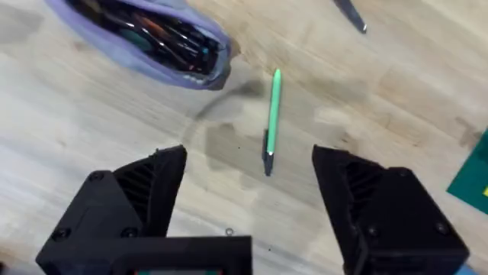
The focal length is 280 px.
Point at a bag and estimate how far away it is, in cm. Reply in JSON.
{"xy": [123, 50], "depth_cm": 27.8}
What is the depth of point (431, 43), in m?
0.381
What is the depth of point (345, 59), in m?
0.379
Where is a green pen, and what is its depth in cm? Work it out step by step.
Pixel: (270, 132)
Edges: (265, 173), (277, 68)
Span in the image = √((277 - 265)² + (173 - 68)²) = 106 px
Physical span ≈ 14.4 cm
Distance from the camera = focal length · physical span / span in the image = 280 · 14.4 / 106 = 38.0 cm
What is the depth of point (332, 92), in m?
0.383
